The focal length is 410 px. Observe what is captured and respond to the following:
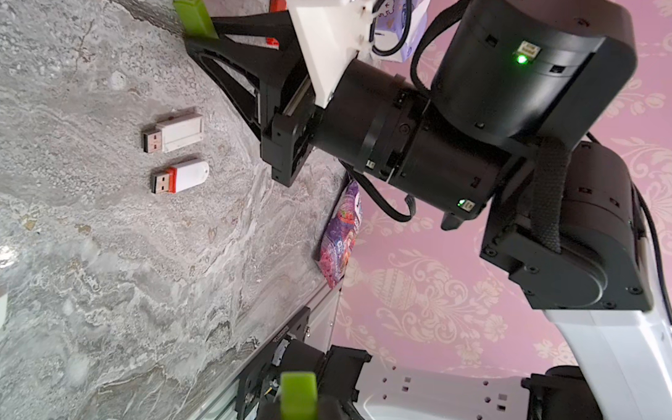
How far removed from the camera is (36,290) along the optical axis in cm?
21.2

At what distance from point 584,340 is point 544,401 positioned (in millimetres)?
161

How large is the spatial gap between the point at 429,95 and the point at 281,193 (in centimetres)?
27.2

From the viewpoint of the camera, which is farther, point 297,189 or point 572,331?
point 297,189

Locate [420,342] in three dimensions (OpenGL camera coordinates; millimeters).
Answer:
(167, -250, -883)

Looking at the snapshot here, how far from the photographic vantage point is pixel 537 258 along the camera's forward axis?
0.724ft

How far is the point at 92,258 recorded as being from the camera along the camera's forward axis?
0.790 ft

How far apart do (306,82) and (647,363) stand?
262mm

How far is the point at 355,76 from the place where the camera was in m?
0.234

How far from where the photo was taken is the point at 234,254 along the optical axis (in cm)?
41.2

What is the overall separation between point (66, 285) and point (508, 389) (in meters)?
0.403

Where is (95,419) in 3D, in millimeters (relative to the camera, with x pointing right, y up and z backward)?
(-170, -137, -285)

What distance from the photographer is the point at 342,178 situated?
69.7cm

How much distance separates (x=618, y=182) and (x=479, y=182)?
3.04 inches

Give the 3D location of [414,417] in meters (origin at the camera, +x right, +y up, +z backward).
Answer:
(0.083, -0.211, -0.477)

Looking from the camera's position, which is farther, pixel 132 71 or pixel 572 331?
pixel 572 331

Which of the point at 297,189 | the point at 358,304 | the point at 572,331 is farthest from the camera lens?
the point at 358,304

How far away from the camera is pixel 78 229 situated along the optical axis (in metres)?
0.226

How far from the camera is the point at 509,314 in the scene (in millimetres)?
813

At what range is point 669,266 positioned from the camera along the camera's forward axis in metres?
0.714

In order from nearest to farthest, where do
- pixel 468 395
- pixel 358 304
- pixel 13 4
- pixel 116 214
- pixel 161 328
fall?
pixel 13 4 → pixel 116 214 → pixel 161 328 → pixel 468 395 → pixel 358 304

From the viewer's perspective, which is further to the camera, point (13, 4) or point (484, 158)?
point (484, 158)

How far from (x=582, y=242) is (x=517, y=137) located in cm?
6.0
